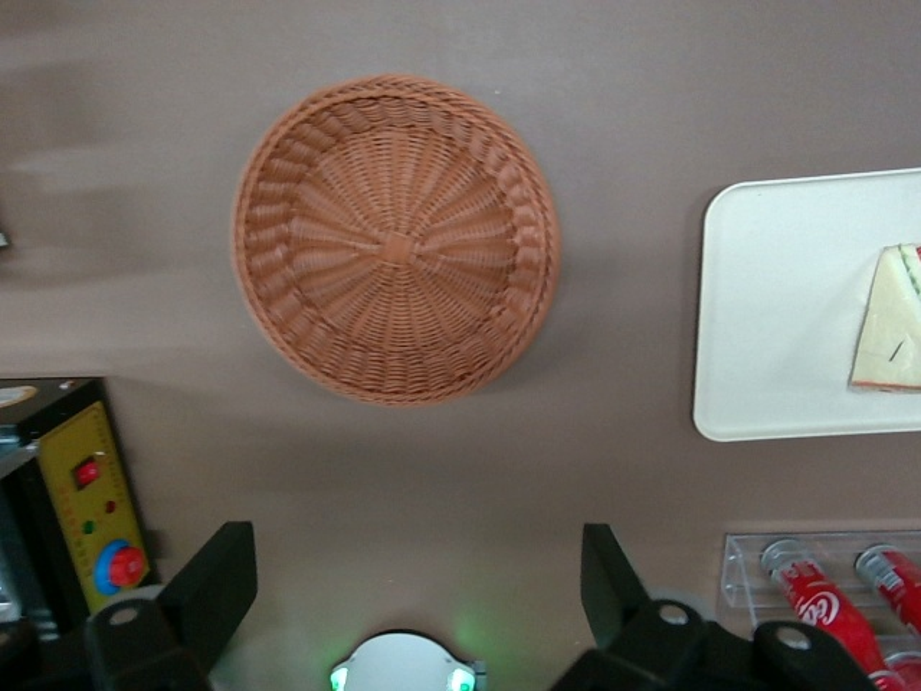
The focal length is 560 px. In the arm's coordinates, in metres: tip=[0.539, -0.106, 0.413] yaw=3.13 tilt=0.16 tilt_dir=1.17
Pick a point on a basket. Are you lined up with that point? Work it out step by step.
Basket: pixel (396, 238)
Where the gripper would land: (473, 280)
Gap right in the image ~ -0.072 m
Gap up in the image ~ 0.041 m
Image right, in the arm's axes = (cos(yaw), sin(yaw)) = (cos(3.13), sin(3.13)) = (-1.000, 0.012)
Image up, in the arm's axes = (-sin(yaw), cos(yaw)) = (-0.012, -1.000)
Move = gap right * image right + gap up * image up = -0.072 * (-1.000, 0.012) + 0.041 * (-0.012, -1.000) = (0.072, -0.042) m
Target = tip + move = (0.539, -0.106) + (0.072, -0.042) = (0.611, -0.148) m
Length of the move = sqrt(0.072**2 + (-0.042)**2) = 0.083 m
Lined up (within 0.02 m)? 0.083 >= 0.02, so no
